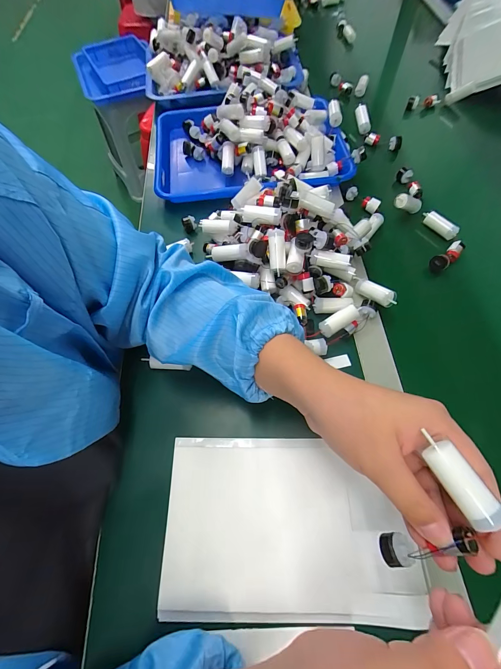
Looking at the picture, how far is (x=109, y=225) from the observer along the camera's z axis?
26.8 cm

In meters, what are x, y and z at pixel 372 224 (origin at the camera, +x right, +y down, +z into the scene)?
(0.186, -0.167, 0.453)

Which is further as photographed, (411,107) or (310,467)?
(411,107)

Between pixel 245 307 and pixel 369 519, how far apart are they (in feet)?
0.76

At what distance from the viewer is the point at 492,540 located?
17.9 centimetres

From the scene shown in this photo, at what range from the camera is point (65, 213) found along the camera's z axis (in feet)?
0.71

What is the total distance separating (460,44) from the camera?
69.9 centimetres

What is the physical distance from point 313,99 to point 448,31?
533mm

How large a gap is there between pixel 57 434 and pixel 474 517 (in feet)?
0.90

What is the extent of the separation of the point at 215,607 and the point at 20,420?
0.23 m

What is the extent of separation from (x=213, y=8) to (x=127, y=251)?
0.69 meters

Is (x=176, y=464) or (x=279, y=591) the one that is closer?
(x=279, y=591)

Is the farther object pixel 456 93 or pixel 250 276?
pixel 456 93

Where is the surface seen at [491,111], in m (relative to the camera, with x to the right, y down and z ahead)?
(0.514, -0.475, 0.637)

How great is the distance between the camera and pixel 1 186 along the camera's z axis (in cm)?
17.1

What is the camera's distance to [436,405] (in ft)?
0.68

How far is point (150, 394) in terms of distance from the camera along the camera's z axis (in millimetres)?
360

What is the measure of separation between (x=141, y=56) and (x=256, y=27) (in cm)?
127.1

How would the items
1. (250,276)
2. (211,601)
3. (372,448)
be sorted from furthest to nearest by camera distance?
(250,276)
(211,601)
(372,448)

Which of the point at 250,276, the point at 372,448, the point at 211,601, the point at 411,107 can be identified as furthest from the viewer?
the point at 411,107

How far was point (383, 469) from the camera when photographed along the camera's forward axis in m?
0.20

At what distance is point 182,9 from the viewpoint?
25.44 inches

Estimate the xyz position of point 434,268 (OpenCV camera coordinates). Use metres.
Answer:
(0.267, -0.096, 0.433)
